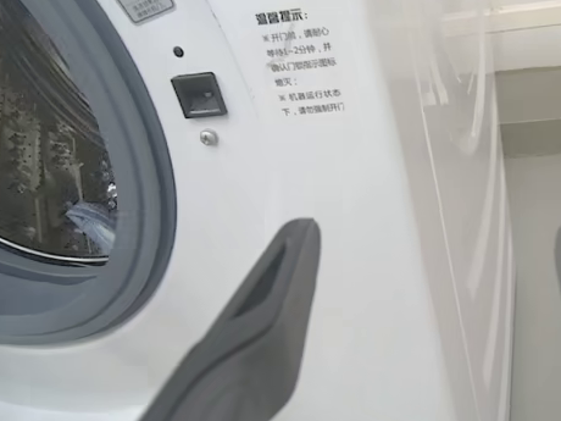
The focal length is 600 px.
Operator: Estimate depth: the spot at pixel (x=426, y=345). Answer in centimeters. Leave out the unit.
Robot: 32.2
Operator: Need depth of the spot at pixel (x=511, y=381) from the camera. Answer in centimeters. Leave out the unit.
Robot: 66.2
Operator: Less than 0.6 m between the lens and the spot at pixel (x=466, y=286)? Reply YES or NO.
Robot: YES
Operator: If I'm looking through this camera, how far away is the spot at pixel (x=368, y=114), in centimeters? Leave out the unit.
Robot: 25.7
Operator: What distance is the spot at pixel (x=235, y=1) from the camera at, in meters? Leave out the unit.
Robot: 0.251
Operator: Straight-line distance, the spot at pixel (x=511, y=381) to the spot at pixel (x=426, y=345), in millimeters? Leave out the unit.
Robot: 406
